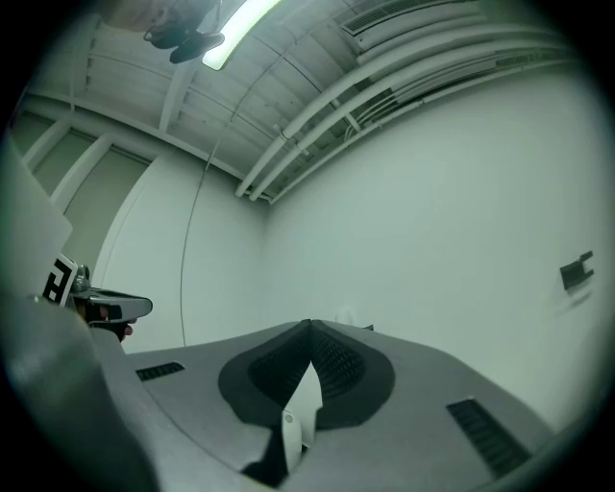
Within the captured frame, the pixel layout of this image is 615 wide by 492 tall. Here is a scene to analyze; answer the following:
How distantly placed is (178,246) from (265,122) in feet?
5.37

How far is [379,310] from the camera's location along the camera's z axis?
69.9 centimetres

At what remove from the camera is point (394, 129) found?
3.199ft

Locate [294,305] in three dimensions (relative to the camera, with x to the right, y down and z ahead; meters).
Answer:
(-0.124, 0.490, 1.142)

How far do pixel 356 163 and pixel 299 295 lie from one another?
1247 mm

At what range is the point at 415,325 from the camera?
549mm

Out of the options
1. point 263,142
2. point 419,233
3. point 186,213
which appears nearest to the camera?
point 419,233

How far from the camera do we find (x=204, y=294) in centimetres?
116.3

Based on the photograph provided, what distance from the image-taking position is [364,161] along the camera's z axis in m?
1.11

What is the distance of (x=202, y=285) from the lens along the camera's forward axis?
117.6 centimetres

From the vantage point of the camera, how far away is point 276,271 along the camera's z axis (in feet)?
4.85

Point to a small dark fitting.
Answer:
(577,271)

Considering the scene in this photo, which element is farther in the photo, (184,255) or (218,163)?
(218,163)

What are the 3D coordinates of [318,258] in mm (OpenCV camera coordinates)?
(71, 104, 1129)

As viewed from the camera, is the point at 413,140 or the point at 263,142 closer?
the point at 413,140

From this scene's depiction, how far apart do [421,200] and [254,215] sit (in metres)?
1.88

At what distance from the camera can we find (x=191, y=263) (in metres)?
1.17

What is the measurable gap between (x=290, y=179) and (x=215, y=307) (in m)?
1.92

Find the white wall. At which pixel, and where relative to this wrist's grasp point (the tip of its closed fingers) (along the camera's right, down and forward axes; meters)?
[433, 211], offset (0.689, -0.239, 0.537)
